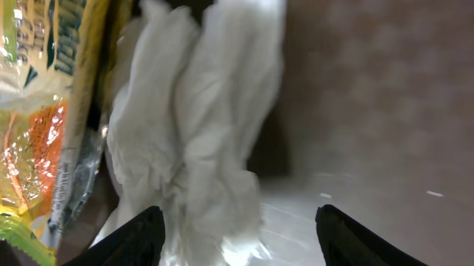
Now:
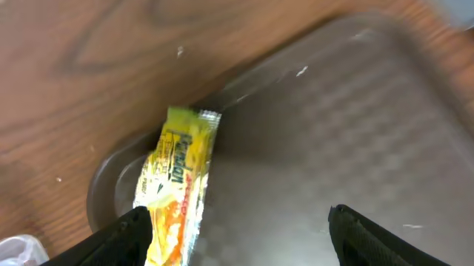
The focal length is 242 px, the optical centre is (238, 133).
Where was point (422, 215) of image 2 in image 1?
[449, 177]
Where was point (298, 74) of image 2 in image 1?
out of view
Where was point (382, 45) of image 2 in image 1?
out of view
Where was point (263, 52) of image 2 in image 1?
out of view
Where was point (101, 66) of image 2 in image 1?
out of view
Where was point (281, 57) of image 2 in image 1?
out of view
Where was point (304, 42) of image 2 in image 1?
out of view
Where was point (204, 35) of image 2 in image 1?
out of view
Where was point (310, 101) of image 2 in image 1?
out of view
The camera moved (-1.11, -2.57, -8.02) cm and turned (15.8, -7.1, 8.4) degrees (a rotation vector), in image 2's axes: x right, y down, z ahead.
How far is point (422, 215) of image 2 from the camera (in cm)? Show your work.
Match in image 1: (449, 177)
Lens distortion: small
Corrected for the turn = (449, 177) rotated by (-15.8, 7.1, -8.4) degrees = (541, 220)
Shift in x = 541 - 422 = 119 px
Pixels from centre = 541 - 238 = 303 px
Depth = (focal length × move right - pixels from centre × move ahead) / shift = (242 × (-1.11) - 303 × (-8.02)) / 119 = (-268.62 - (-2430.06)) / 119 = 2161.44 / 119 = 18.2 cm
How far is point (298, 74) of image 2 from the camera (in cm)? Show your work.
Match in image 1: out of view, so can't triangulate
Estimated depth ≈ 20.2 cm
